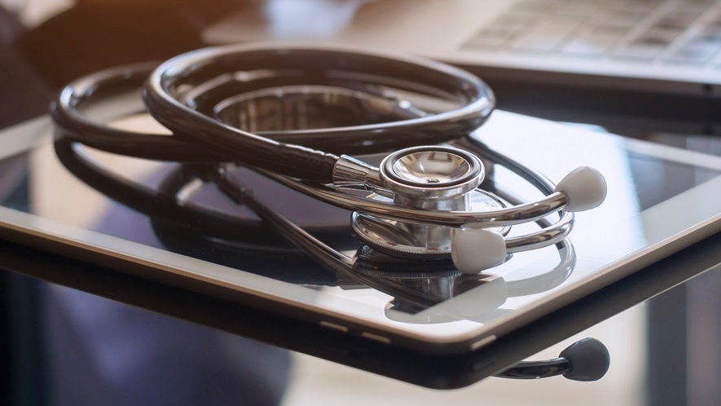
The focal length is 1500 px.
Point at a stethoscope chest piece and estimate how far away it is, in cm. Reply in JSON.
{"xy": [427, 193], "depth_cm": 42.4}
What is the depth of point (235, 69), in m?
0.588
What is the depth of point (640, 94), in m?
0.622
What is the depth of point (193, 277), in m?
0.426
